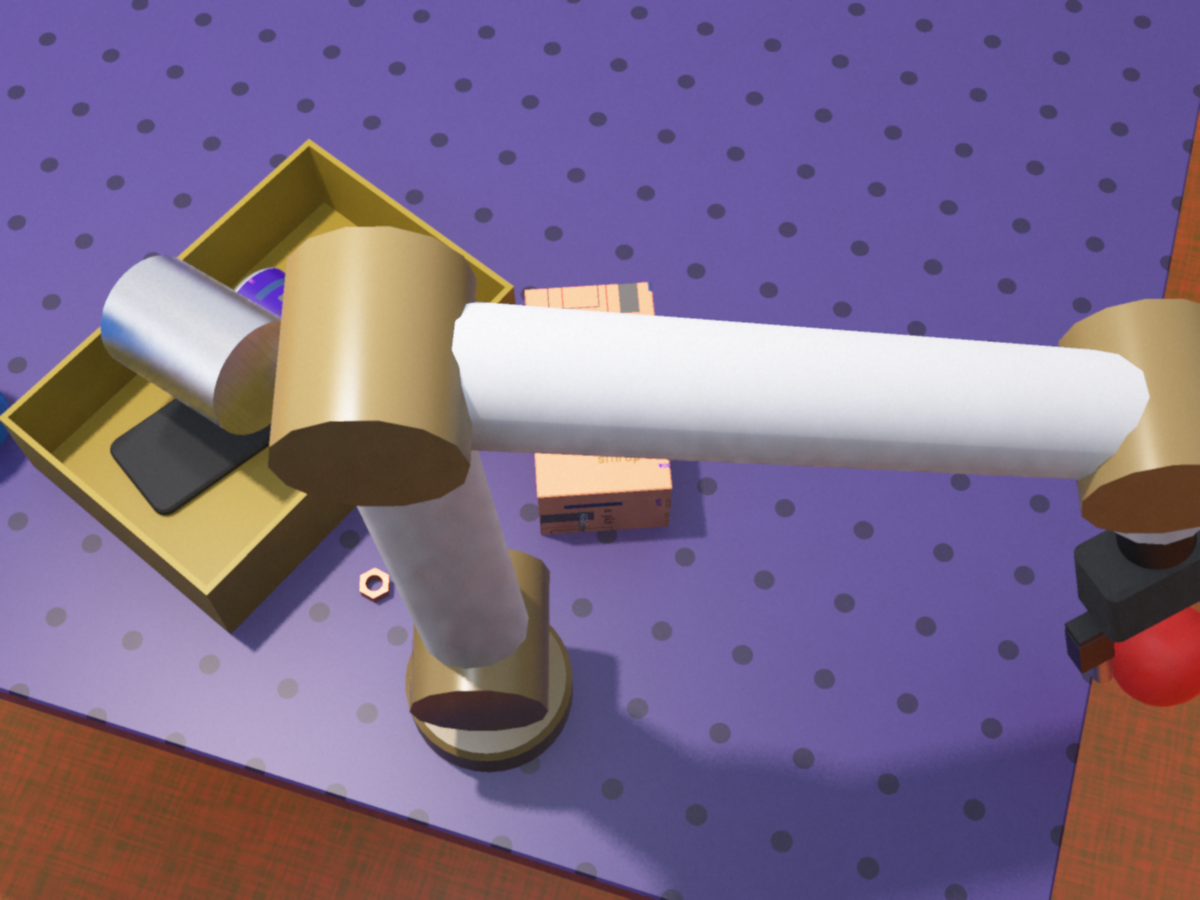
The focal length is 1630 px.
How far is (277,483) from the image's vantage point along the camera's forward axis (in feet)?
3.793

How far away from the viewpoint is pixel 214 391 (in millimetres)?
1044

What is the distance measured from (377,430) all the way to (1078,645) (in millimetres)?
495

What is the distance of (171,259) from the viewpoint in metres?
1.110

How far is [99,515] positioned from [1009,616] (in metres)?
0.627

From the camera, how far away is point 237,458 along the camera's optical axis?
115.6 cm

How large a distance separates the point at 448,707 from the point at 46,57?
696 mm

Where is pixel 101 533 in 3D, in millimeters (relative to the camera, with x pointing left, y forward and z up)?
(350, 1143, -59)

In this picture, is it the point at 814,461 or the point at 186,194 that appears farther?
the point at 186,194

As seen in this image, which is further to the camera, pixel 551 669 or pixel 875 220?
pixel 875 220

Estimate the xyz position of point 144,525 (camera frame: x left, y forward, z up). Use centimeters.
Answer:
(31.9, 114.2, -5.3)

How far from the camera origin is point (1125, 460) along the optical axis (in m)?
0.770

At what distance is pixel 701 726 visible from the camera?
1080mm

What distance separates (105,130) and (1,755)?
0.753 meters

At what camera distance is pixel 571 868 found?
103.9cm

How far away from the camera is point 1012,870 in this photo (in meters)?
1.038

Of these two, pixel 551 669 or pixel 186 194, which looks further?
pixel 186 194

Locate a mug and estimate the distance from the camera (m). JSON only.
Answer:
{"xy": [195, 341], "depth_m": 1.052}
